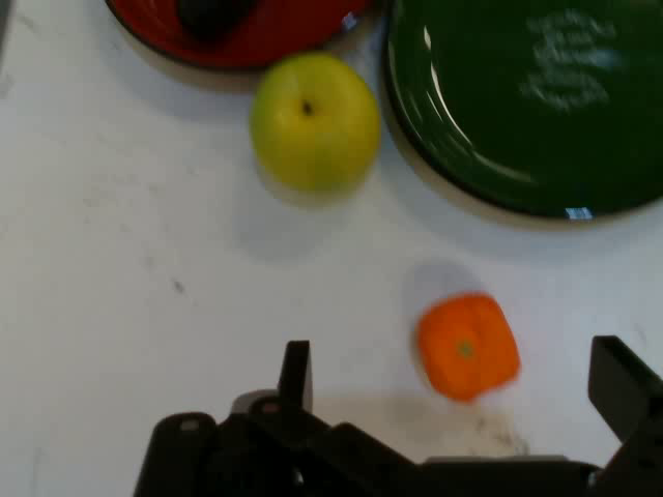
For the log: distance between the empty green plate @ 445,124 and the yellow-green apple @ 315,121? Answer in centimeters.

Approximately 9.3cm.

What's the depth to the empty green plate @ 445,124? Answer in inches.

About 16.1in.

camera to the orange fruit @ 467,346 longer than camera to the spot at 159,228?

no

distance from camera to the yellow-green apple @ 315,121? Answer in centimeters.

Estimated at 36.9cm.

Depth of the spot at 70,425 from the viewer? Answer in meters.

0.435m, roughly.

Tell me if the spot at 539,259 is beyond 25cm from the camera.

yes

